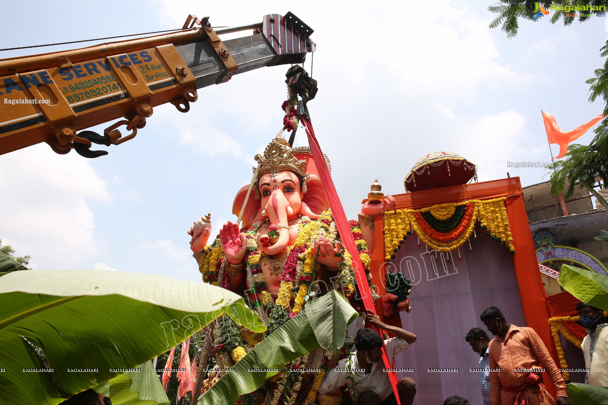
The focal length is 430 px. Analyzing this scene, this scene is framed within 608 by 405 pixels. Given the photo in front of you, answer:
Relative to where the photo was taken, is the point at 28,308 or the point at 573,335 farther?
the point at 573,335

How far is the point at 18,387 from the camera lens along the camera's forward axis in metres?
2.21

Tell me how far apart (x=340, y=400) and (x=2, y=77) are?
4.51 m

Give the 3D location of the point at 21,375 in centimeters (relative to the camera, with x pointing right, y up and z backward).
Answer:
(-145, -88, -221)

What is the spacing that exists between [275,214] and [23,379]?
419cm

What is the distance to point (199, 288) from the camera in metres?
1.61

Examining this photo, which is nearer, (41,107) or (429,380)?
(41,107)

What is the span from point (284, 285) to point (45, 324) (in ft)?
11.6

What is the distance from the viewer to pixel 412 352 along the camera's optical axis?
22.4 feet

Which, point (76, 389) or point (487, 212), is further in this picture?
point (487, 212)

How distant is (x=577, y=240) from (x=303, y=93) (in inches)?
523

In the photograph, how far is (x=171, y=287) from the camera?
159 cm

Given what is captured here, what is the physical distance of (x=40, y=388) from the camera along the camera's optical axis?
2.26m

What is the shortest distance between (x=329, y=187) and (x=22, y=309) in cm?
401

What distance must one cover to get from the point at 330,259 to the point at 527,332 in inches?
90.9

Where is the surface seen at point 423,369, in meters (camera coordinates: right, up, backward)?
(1.85, -2.59, -6.69)

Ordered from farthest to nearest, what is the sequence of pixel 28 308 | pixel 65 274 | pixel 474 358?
pixel 474 358, pixel 28 308, pixel 65 274

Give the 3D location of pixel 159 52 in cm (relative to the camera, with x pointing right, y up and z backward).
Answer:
(-143, 149, -427)

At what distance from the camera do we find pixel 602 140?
5.95 m

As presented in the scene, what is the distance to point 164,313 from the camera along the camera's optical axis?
218cm

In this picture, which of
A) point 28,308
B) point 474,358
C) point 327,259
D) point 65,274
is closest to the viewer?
point 65,274

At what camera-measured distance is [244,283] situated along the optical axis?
6.32 m

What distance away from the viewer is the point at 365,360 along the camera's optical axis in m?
4.19
